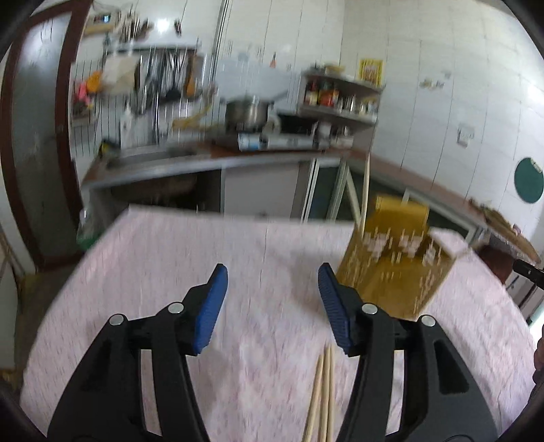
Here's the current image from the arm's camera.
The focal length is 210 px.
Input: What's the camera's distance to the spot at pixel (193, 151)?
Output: Around 95.6 centimetres
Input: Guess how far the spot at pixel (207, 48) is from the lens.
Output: Around 97.4 centimetres
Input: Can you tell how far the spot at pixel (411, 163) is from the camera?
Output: Around 146.7 centimetres
